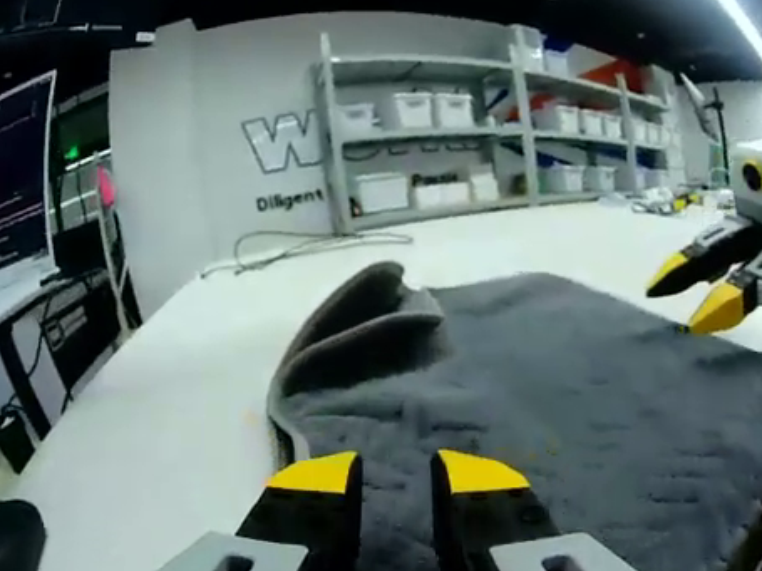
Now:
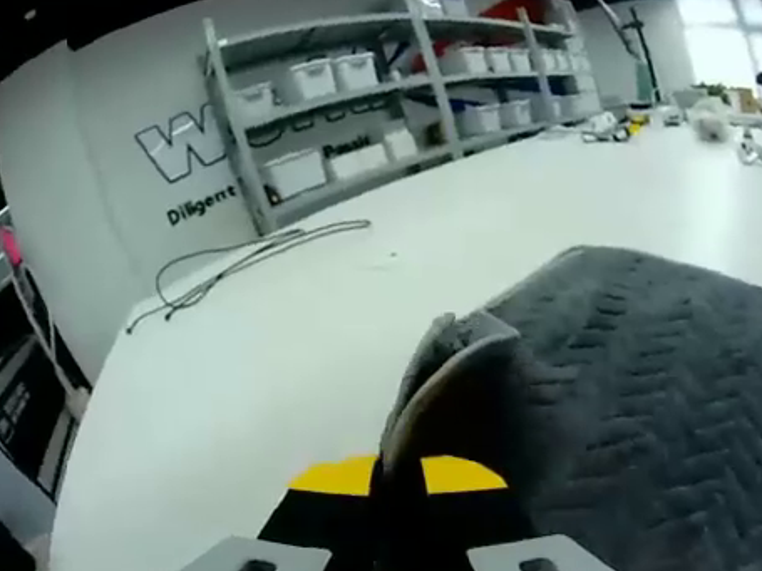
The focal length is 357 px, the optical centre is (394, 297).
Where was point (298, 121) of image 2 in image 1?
[394, 145]
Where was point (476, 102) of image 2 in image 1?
[564, 161]
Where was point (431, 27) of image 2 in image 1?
[530, 80]
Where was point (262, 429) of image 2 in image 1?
[274, 327]
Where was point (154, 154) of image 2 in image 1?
[256, 144]
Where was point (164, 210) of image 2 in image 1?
[255, 196]
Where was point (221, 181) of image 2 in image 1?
[312, 183]
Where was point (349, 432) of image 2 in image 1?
hidden
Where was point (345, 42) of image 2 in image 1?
[450, 80]
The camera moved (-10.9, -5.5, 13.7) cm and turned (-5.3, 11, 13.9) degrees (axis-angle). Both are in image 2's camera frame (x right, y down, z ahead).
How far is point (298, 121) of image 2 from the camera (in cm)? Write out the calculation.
In image 1: (394, 145)
Lens distortion: too large to triangulate
Estimated depth ≈ 246.3 cm
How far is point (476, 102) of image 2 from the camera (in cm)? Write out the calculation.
In image 1: (564, 161)
Lens distortion: too large to triangulate
Estimated depth ≈ 334.4 cm
